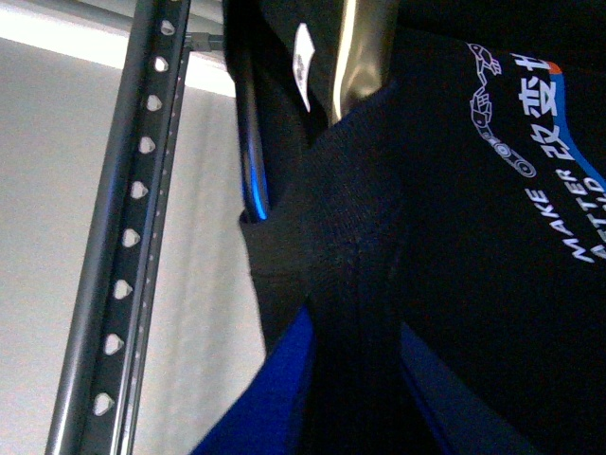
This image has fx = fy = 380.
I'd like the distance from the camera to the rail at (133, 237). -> 16.0 in
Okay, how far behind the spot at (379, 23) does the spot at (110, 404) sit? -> 11.4 in
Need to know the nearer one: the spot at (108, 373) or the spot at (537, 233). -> the spot at (537, 233)
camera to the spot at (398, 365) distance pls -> 2.9 in
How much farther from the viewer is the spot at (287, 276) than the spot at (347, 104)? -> 1.0 in
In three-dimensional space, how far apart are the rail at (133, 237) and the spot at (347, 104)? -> 14.9 in
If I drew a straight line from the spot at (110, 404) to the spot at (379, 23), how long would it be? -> 16.4 in
